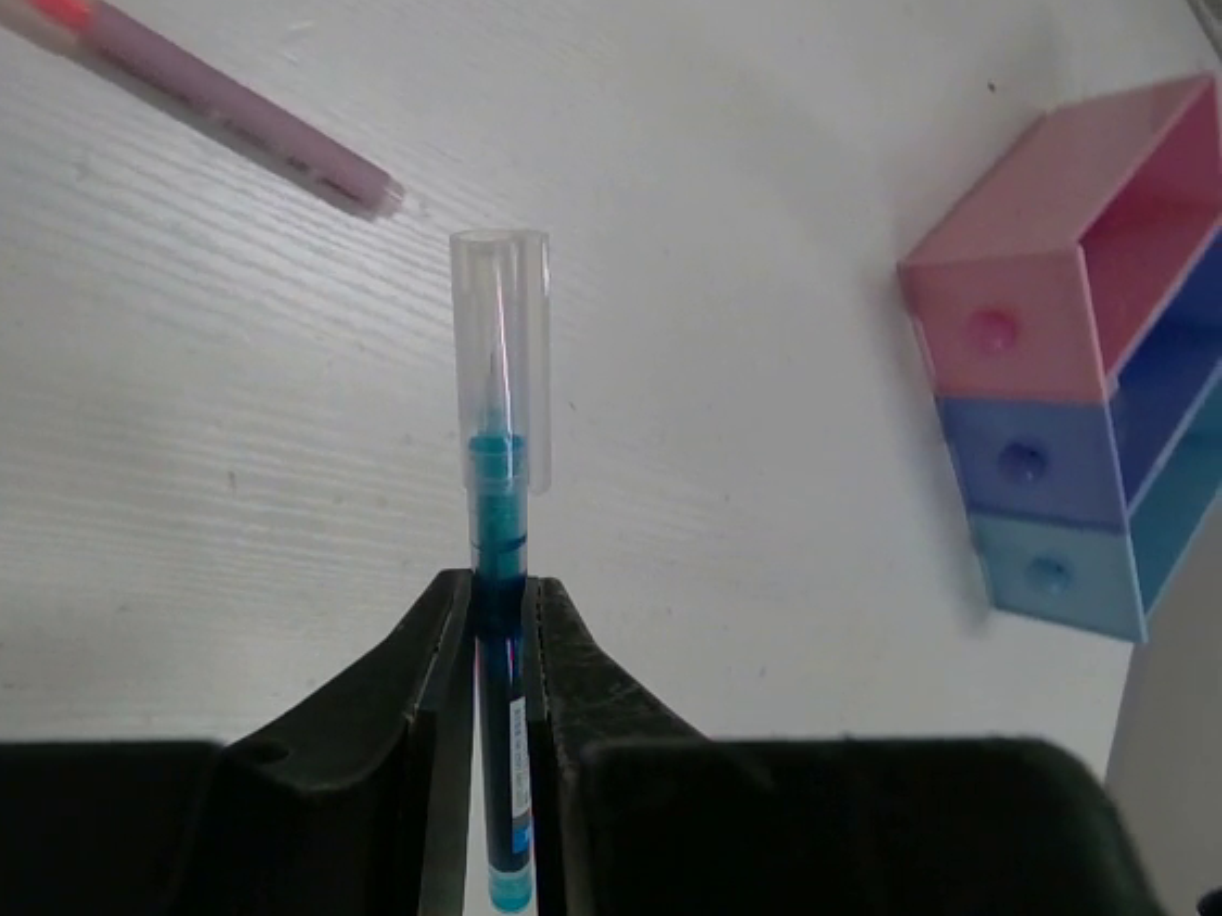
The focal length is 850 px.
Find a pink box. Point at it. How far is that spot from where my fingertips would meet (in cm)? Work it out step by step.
Where the fingertips would meet: at (500, 591), depth ≈ 14.9 cm
Pink box: at (1036, 289), depth ≈ 34.6 cm
Forward = object depth − fingertip depth = 34.6 − 14.9 = 19.7 cm
Right of the fingertips ≈ 21.3 cm
Down from the fingertips ≈ -10.2 cm
Straight-line distance = √(forward² + right² + down²) = √(19.7² + 21.3² + (-10.2)²) = 30.8 cm
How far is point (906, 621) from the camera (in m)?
0.43
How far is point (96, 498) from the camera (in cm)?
20.0
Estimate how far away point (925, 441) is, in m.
0.42
